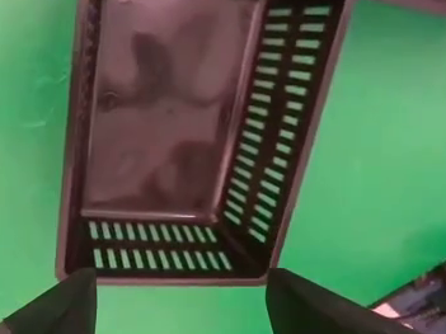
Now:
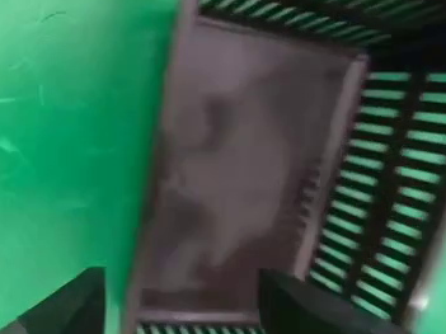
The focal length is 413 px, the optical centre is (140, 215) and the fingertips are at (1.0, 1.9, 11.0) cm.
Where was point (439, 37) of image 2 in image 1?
out of view
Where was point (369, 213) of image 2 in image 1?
[267, 125]
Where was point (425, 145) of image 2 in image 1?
[300, 66]
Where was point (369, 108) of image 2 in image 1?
[267, 39]
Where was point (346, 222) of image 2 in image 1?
[253, 135]
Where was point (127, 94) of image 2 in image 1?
[69, 34]
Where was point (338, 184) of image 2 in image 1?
[249, 104]
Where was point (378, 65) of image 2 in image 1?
[274, 3]
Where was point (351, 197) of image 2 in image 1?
[256, 113]
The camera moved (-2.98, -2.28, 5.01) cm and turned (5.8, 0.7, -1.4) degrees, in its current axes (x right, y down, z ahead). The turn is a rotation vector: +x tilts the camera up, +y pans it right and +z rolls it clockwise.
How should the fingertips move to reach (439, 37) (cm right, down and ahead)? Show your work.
Match in image 1: out of view, so can't triangulate
Depth by eye ≈ 14.4 cm
Right of the camera ≈ 10.6 cm
Down from the camera ≈ -6.3 cm
Offset = (right, down, depth) - fingertips = (10.6, -6.3, 14.4) - (1.0, 1.9, 11.0) = (9.6, -8.2, 3.4) cm
Between the fingers? no
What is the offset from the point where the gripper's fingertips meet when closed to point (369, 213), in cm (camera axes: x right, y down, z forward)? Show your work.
Match in image 1: (267, 125)
Lens distortion: small
Without the rotation = (267, 125) rotated by (-5.8, -0.7, 1.4) degrees = (261, 171)
Shift in x = 261 - 369 = -108 px
Pixels from centre = 261 - 140 = 121 px
Depth = (focal length * move right - pixels from centre * move ahead) / shift = (413 * (-2.98) - 121 * 5.01) / (-108) = (-1230.74 - 606.21) / (-108) = -1836.95 / (-108) = 17.0 cm
Right of the camera = (x - centre x) * depth / focal length = (369 - 140) * 17.0 / 413 = 9.4 cm
Down from the camera = (y - centre y) * depth / focal length = (213 - 215) * 17.0 / 413 = -0.1 cm
Offset = (right, down, depth) - fingertips = (9.4, -0.1, 17.0) - (1.0, 1.9, 11.0) = (8.4, -2.0, 6.0) cm
Between the fingers? no
